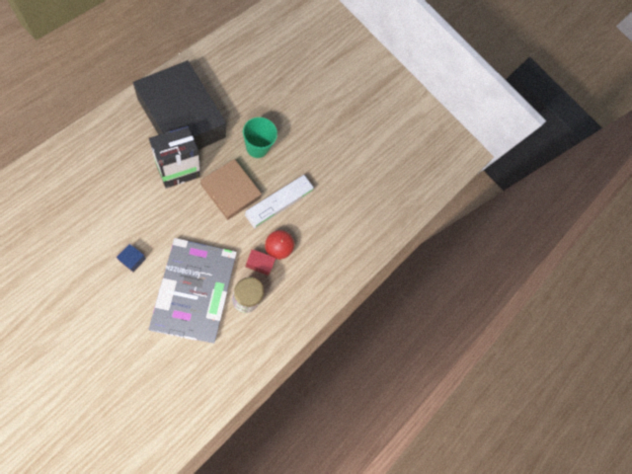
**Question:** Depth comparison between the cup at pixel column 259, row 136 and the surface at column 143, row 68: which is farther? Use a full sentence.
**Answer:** Measured from the camera, the farther of the cup at pixel column 259, row 136 and the surface at column 143, row 68 is the surface at column 143, row 68.

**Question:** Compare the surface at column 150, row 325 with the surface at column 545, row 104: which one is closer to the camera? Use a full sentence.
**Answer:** In this photo, of the surface at column 150, row 325 and the surface at column 545, row 104, the one closer to the camera is the surface at column 150, row 325.

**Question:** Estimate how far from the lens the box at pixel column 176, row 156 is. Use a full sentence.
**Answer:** From where the picture was taken, the box at pixel column 176, row 156 is about 107.2 centimetres away.

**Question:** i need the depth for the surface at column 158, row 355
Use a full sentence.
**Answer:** From the viewpoint of this photo, the surface at column 158, row 355 is 111.1 centimetres away.

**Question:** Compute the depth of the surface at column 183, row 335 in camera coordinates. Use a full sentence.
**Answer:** The depth of the surface at column 183, row 335 is 110.5 centimetres.

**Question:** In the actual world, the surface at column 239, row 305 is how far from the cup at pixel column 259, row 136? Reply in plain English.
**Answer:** Straight-line distance, the surface at column 239, row 305 to the cup at pixel column 259, row 136: 46.8 centimetres.

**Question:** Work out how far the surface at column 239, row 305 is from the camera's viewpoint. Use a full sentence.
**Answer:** The distance from the camera to the surface at column 239, row 305 is 108.2 centimetres.

